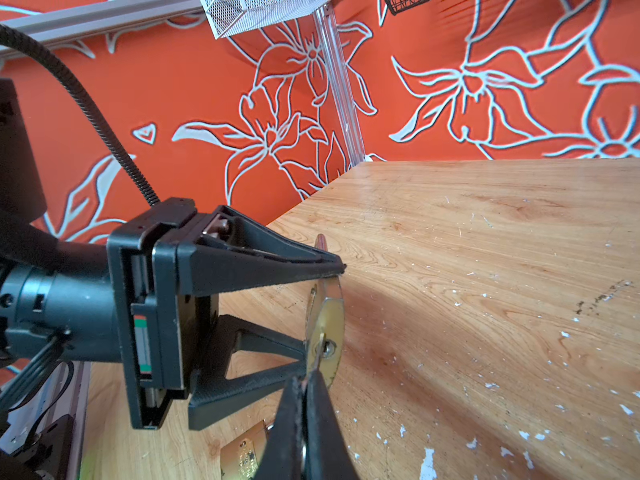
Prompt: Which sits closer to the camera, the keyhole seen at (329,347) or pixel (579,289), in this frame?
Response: keyhole seen at (329,347)

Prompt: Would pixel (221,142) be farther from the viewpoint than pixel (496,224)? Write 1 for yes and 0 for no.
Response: 1

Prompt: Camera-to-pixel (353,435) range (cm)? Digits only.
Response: 21.6

